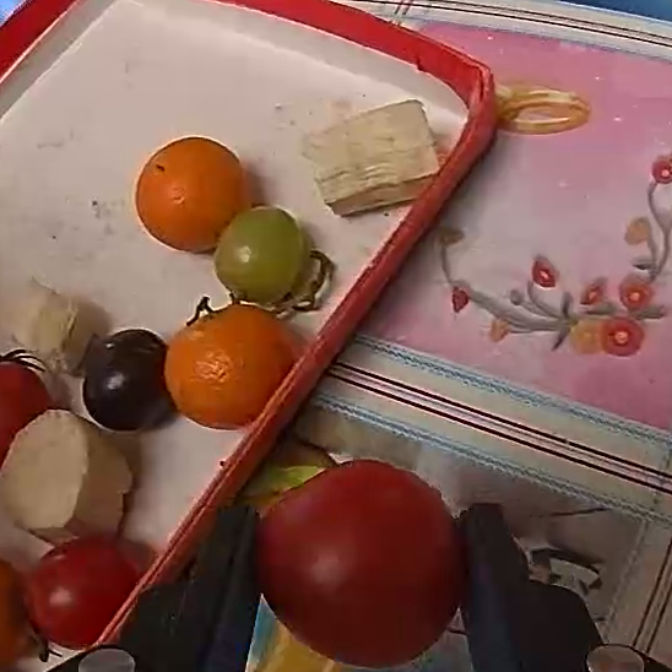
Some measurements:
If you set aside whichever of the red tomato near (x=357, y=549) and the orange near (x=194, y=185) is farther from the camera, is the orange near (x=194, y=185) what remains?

no

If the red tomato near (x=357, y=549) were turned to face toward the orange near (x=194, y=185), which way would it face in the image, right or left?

left

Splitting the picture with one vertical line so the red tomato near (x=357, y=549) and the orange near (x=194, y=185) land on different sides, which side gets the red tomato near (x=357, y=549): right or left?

right

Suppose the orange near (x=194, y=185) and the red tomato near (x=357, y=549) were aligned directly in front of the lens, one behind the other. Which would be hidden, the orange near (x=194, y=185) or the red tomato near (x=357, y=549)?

the orange

